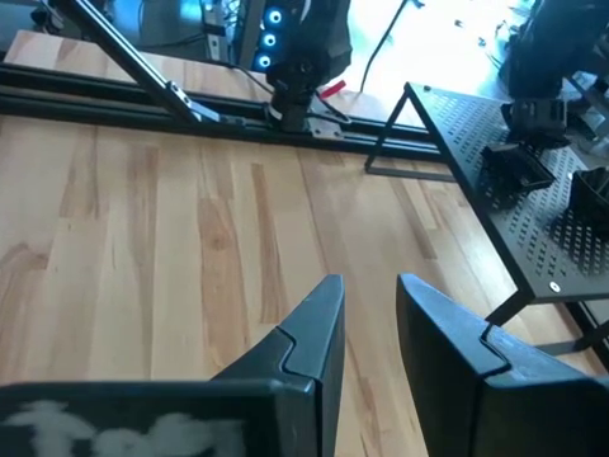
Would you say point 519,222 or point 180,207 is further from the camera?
point 180,207

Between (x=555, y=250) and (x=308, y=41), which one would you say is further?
(x=308, y=41)

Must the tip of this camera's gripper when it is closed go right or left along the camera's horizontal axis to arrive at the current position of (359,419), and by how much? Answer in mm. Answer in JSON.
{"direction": "right", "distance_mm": 31}

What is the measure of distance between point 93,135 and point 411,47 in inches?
128.34

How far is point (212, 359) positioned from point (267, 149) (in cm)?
31.5

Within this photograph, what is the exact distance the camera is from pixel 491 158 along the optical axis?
0.422 m

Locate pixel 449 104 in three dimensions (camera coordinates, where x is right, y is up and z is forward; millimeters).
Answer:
(185, 158, 510)

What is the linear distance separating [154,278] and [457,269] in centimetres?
37.2

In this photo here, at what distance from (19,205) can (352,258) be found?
1.151ft

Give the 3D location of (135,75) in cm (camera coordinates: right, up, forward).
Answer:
(-19.4, 17.6, 49.0)

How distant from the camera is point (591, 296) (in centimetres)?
34.7

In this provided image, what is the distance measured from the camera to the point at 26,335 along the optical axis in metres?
0.352

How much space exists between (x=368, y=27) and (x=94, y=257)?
329.8cm

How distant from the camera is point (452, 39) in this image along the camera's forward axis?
11.960ft

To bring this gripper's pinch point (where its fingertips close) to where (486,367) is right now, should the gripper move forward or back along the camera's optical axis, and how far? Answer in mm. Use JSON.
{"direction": "back", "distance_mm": 49}

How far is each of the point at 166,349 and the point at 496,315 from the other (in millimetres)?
297

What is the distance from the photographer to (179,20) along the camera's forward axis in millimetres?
2011

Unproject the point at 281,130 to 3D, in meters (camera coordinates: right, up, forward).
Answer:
(-0.032, 0.141, 0.597)

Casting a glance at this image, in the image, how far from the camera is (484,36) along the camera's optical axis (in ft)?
13.089

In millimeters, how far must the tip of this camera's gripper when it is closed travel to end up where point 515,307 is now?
290

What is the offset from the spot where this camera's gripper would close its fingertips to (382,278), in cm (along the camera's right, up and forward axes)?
(7.5, -4.3, 38.7)

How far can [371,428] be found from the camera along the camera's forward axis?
37.4cm

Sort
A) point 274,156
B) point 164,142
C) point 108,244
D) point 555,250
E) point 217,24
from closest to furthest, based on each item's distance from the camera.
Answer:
point 555,250, point 108,244, point 164,142, point 274,156, point 217,24

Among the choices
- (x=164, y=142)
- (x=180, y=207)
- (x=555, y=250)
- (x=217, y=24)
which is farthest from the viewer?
(x=217, y=24)

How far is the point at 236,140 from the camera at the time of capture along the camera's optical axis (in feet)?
1.920

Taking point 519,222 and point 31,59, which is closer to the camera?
point 519,222

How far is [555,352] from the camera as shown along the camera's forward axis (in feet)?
1.611
